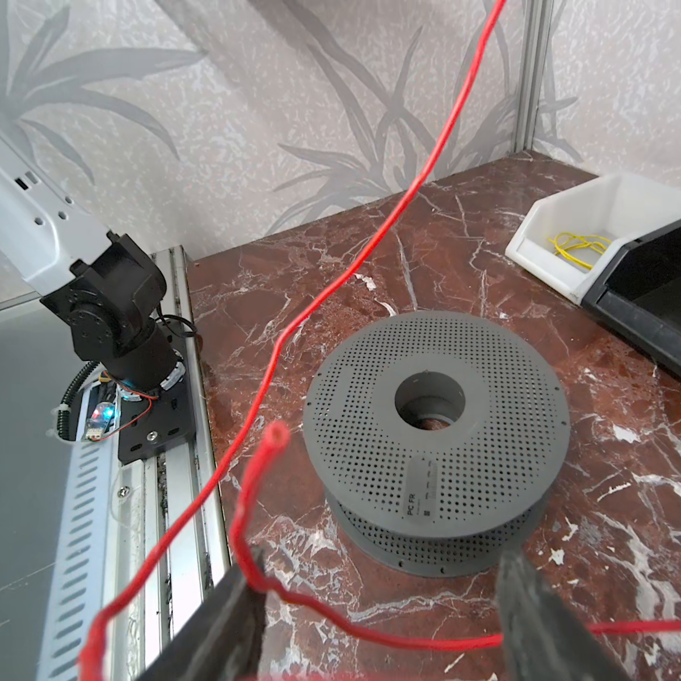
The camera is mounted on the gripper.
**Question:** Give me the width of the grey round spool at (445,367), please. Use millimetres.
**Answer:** 192 mm

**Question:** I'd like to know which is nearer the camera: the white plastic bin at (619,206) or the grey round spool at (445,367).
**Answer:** The grey round spool sits closer.

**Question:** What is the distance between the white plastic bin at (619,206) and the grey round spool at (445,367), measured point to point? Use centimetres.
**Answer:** The distance is about 38.3 cm.

